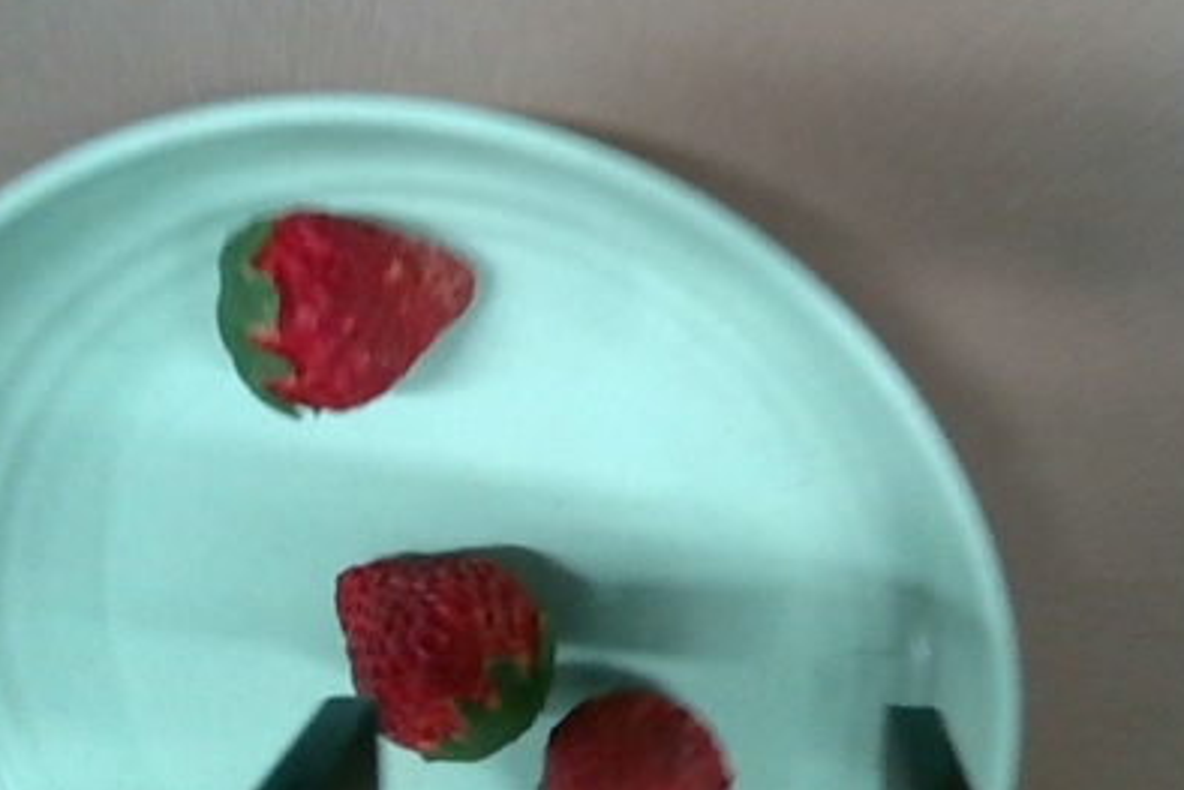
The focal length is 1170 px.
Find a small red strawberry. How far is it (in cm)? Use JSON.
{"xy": [338, 304], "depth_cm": 16.6}
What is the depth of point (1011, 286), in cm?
19.1
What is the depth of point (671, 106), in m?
0.185
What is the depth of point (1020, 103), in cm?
18.3
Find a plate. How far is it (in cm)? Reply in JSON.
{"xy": [64, 554], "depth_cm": 20.3}
